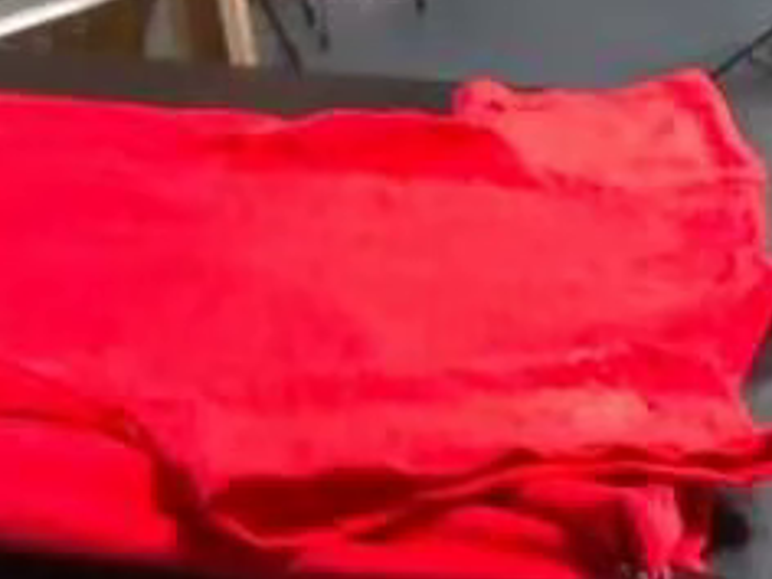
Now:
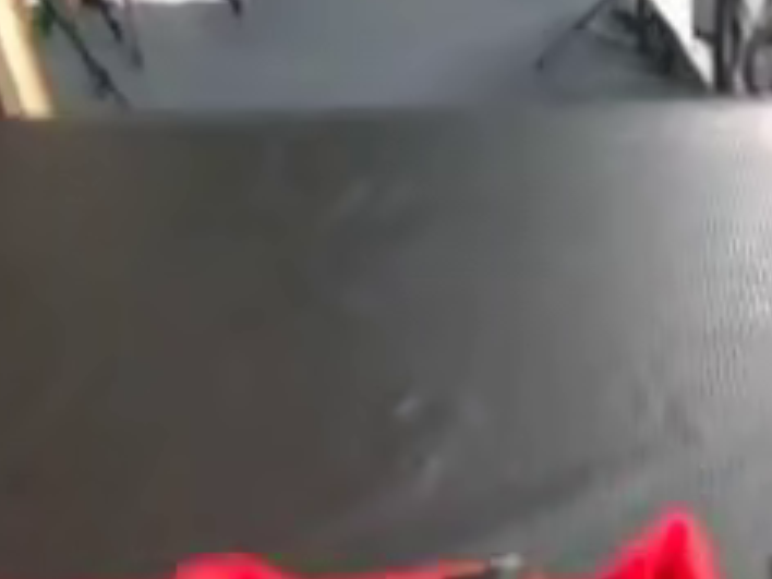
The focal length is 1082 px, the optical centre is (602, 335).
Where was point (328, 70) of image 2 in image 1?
[500, 71]
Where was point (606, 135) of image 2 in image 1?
[757, 130]
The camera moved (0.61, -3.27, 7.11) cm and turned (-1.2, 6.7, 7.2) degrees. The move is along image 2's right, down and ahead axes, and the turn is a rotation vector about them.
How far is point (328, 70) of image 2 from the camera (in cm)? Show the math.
Same point in image 1: (500, 71)
Lens distortion: small
Corrected for the turn = (500, 71) rotated by (1.2, -6.7, -7.2) degrees = (335, 65)
Shift in x = 335 - 328 = 7 px, too small to triangulate
Depth ~ 334.6 cm
